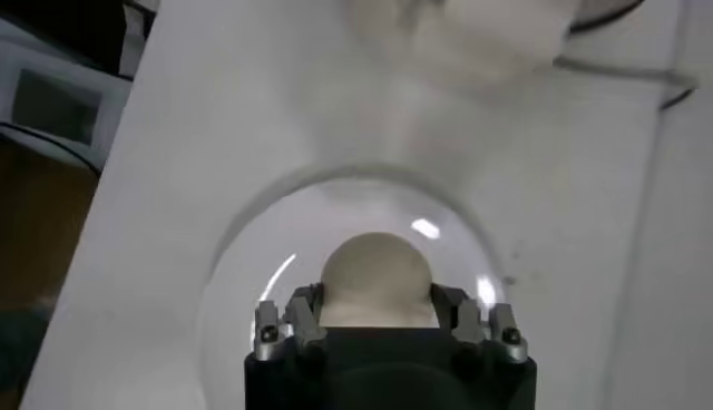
### Taking depth into account, what's the distance between the spot at column 136, row 165 and the spot at column 466, row 134 in centimeters?
33.6

### The spot at column 697, row 237 and the spot at column 516, row 204: distance in centimeters?
24.3

### Give the depth of the spot at column 697, row 237 relative to the camera. [centimeters]
43.9

### how far behind the spot at column 136, row 165, depth-wise, is the spot at column 582, row 136 in centimeters?
7.3

